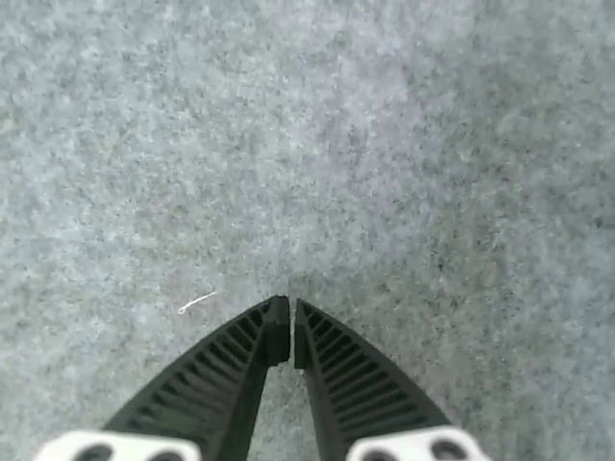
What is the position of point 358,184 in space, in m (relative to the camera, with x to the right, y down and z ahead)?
(0.014, -0.015, 0.143)

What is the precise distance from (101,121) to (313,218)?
0.075 metres

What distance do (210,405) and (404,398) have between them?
3.7 cm

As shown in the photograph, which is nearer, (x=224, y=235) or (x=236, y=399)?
(x=236, y=399)

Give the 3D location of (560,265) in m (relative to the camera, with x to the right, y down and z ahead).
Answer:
(0.081, 0.012, 0.144)

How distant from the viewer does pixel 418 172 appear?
144mm

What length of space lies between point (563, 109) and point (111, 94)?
151 mm

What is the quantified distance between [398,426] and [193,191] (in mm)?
95

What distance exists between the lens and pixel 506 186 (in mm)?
146

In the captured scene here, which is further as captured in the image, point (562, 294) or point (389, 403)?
point (562, 294)

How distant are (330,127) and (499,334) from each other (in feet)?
0.287

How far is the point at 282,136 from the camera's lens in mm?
143

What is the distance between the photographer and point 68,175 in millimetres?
138

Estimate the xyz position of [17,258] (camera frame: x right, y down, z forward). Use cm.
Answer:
(-9.3, 0.9, 13.4)

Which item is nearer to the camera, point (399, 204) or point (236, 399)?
point (236, 399)

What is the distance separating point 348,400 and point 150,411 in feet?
0.121

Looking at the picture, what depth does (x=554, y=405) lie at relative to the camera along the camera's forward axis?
0.458 feet

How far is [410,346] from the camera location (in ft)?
0.456

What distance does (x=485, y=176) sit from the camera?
14.6cm

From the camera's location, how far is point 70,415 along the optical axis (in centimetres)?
13.1

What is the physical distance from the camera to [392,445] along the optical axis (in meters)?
0.069
